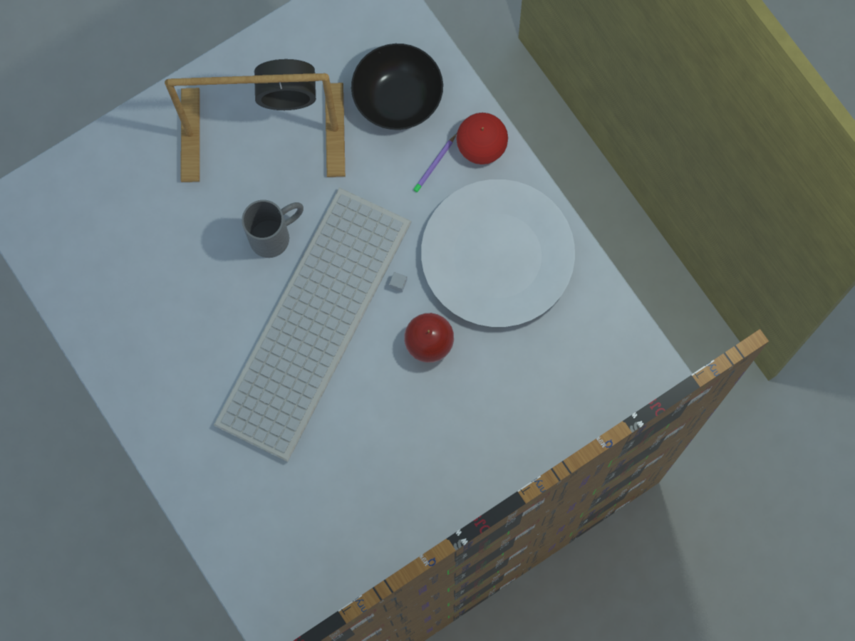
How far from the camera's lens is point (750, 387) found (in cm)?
360.0

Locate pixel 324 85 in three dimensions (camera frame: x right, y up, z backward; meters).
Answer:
(-0.156, 0.357, -2.644)

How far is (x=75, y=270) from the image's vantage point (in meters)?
2.80

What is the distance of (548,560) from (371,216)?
40.38 inches

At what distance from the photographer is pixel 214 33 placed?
12.478ft

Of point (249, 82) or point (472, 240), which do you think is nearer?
point (249, 82)

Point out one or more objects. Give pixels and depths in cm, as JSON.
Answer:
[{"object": "keyboard", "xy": [313, 325], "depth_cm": 276.0}, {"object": "cube", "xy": [397, 282], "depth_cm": 276.9}]

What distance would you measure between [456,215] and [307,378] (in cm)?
35.7

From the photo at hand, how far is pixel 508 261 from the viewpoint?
279.4cm

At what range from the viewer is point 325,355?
108.17 inches

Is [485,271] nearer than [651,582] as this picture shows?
Yes

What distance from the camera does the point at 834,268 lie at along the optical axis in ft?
9.46

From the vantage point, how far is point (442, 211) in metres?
2.80

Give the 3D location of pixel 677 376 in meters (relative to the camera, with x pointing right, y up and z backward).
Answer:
(0.393, -0.088, -2.750)

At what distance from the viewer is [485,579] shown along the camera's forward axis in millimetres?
3022

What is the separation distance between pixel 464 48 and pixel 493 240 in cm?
108.7

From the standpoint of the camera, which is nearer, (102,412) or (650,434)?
(650,434)

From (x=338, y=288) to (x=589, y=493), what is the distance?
514 mm
